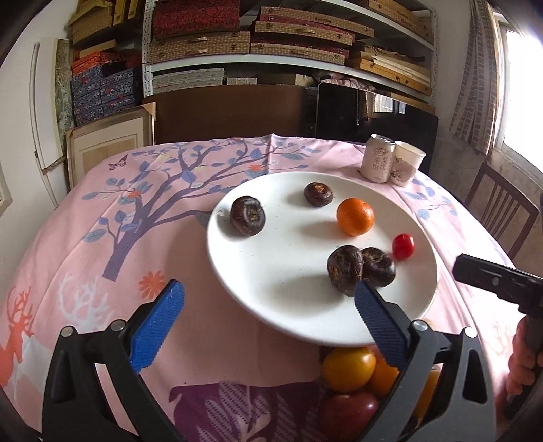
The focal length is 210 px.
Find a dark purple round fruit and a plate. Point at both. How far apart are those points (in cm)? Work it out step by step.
Dark purple round fruit: pixel (247, 217), depth ~ 21.2 cm
Plate: pixel (274, 272), depth ~ 19.5 cm
Gap across the image ~ 5.9 cm
Depth gap = 21.2 - 19.5 = 1.7 cm
Distance = sqrt(gap across the image**2 + depth gap**2) = sqrt(5.9**2 + 1.7**2) = 6.1 cm
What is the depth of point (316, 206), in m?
0.285
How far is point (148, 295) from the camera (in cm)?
16.7
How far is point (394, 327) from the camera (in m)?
0.065
